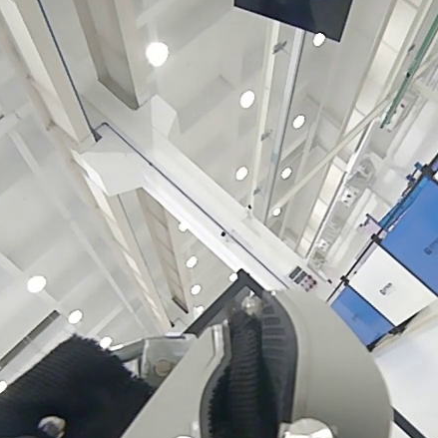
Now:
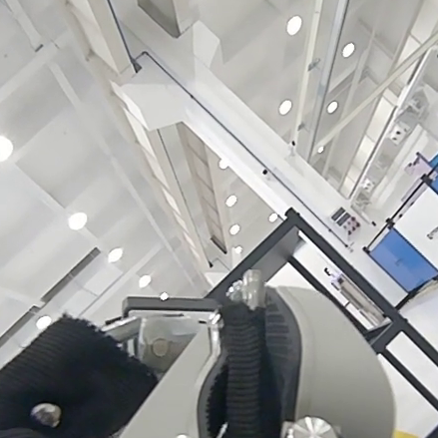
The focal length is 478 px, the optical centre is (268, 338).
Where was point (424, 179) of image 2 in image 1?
[374, 238]
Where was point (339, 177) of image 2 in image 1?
[295, 237]
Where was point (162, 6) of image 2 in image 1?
[121, 81]
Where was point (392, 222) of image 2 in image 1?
[347, 280]
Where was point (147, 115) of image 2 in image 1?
[107, 181]
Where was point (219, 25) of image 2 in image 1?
[177, 99]
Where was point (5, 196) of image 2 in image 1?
out of view
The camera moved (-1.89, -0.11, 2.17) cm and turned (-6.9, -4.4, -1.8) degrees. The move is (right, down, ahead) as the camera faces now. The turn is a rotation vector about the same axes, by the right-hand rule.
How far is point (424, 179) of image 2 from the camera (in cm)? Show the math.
Same point in image 1: (374, 238)
Lens distortion: small
With the camera's turn undone = (374, 238) rotated by (6.9, 4.4, 1.8) degrees = (422, 177)
Shift in x = 422 − 424 = -2 px, too small to triangulate
Estimated depth ≈ 447.2 cm
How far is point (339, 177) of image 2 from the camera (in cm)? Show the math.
Same point in image 1: (295, 237)
Lens distortion: small
With the camera's turn undone = (295, 237) rotated by (6.9, 4.4, 1.8) degrees = (338, 175)
Shift in y = 175 − 177 = -2 px, too small to triangulate
Estimated depth ≈ 529.3 cm
